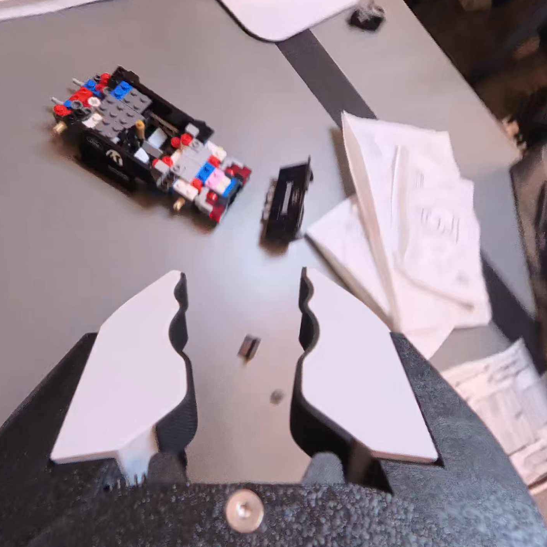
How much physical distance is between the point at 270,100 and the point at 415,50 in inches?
8.03

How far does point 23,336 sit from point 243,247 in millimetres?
157

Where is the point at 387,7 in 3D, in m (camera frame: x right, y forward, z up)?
(0.125, 0.387, 0.297)

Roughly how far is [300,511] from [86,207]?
0.230 meters

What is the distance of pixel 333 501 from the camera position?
1.95 inches

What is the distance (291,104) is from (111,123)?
16.3cm

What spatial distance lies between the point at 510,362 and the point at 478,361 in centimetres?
3.1

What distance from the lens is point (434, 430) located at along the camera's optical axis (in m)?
0.067

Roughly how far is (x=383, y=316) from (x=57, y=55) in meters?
0.325

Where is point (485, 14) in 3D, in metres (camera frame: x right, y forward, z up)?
(1.109, 1.870, 1.366)

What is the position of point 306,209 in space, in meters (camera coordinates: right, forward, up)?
(0.026, 0.271, 0.053)

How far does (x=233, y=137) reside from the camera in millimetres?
269

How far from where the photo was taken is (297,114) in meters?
0.298

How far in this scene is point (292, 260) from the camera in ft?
0.829

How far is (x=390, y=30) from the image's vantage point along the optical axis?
1.238 feet

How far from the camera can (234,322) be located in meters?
0.222

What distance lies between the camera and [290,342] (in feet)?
0.758

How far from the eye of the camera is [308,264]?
25.6 cm
